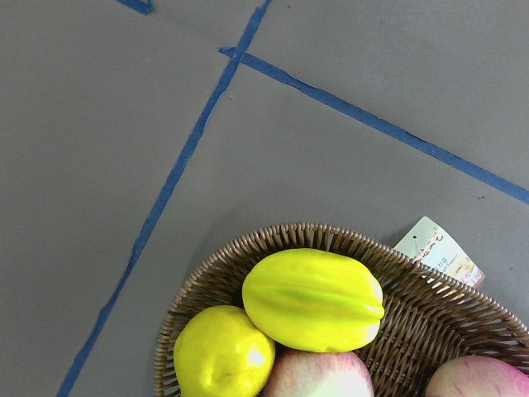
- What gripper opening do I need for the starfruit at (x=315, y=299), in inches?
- roughly 2.8 in
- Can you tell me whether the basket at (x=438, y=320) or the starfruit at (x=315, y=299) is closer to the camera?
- the starfruit
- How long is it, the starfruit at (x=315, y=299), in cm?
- Somewhere around 10.1 cm.
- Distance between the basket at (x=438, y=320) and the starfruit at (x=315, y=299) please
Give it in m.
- 0.127 m
